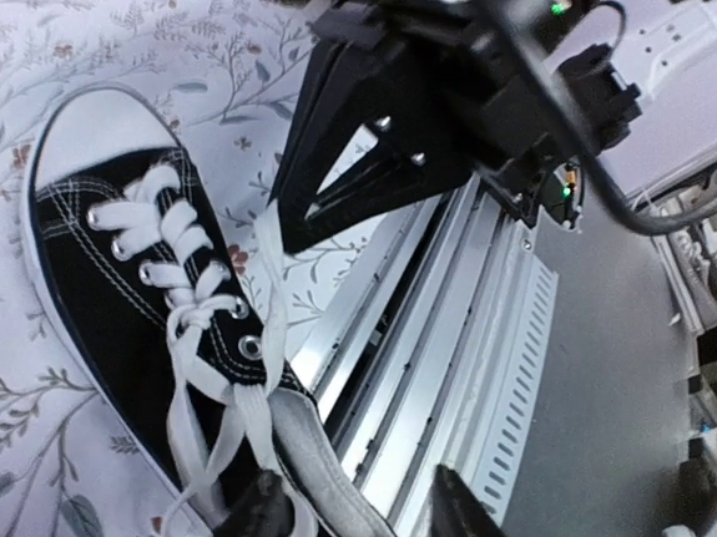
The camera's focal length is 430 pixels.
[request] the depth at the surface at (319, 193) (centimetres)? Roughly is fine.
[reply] 17 cm
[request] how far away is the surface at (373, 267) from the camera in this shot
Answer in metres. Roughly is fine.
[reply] 0.27 m
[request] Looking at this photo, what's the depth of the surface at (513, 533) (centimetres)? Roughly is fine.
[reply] 24 cm
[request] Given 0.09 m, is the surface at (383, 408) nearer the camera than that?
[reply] No
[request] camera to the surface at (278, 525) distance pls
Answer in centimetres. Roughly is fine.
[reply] 8 cm
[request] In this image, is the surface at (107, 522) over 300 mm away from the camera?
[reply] No
